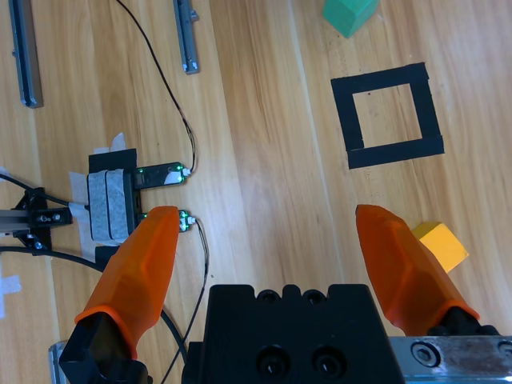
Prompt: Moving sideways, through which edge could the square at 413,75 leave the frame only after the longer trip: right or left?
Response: left

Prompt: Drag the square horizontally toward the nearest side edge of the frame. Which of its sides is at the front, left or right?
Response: right

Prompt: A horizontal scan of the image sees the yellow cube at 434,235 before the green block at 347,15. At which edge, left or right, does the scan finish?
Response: left

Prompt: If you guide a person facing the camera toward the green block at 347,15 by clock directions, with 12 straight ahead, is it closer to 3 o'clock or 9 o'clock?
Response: 9 o'clock

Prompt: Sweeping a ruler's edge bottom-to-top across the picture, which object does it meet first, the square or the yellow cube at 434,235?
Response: the yellow cube

